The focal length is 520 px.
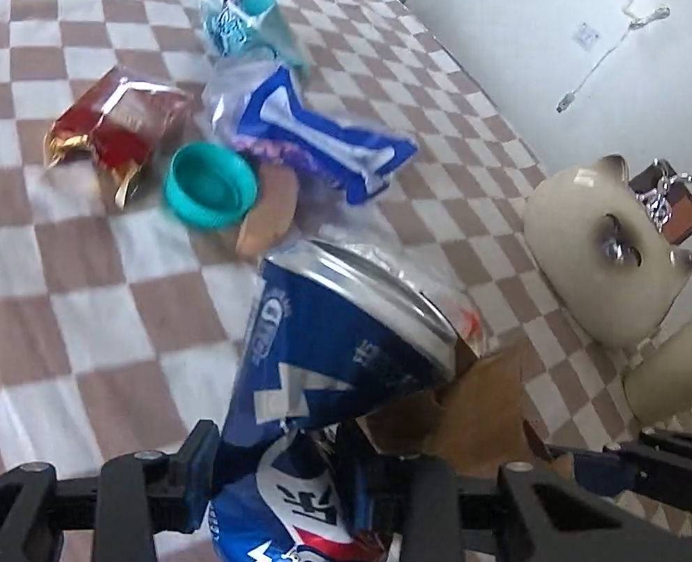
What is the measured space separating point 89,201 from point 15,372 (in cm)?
9.9

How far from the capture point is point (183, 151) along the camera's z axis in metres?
0.262

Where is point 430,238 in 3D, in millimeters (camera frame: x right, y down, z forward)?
(61, -30, 372)

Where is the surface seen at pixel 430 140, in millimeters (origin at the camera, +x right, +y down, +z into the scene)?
(80, -130, 468)

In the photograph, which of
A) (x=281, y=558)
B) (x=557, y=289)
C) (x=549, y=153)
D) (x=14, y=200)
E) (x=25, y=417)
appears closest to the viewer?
(x=281, y=558)

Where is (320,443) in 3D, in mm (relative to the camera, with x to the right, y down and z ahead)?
(-6, 40, 123)

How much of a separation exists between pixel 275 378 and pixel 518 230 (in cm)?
39.3

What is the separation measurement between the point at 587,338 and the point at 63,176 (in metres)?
0.418

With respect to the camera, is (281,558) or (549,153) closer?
(281,558)

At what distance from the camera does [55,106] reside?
0.841ft

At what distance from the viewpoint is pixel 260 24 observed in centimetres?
33.2

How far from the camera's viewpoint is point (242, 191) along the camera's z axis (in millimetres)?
279

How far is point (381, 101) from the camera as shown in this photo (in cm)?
46.5

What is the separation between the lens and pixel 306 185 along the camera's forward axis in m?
0.328

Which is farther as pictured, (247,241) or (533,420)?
(533,420)

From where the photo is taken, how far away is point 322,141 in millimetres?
286

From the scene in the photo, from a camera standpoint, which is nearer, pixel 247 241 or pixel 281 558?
pixel 281 558

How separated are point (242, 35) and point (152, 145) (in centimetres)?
14.5

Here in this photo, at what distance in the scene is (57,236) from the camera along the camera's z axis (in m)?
0.213

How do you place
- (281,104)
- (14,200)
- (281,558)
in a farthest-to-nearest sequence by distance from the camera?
(281,104) → (14,200) → (281,558)

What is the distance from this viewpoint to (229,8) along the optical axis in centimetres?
33.5

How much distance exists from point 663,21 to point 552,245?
2.807 ft
